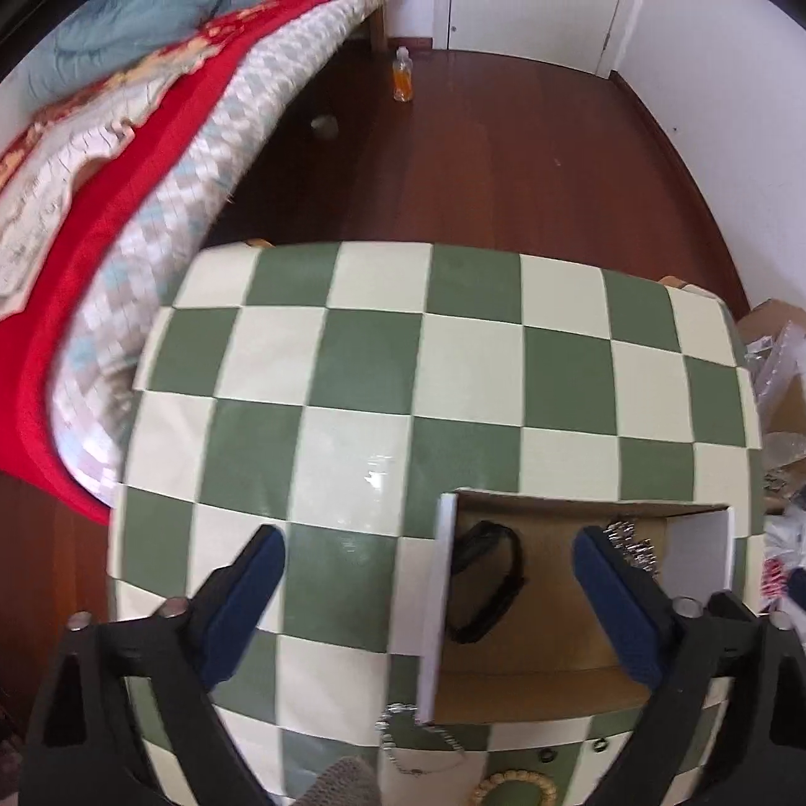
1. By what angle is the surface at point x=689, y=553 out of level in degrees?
89
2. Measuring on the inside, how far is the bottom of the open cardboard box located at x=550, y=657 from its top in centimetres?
7.1
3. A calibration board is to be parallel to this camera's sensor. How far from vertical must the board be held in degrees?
72
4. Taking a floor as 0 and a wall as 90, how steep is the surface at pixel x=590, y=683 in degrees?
89
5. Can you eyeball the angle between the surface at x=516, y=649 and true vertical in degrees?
89
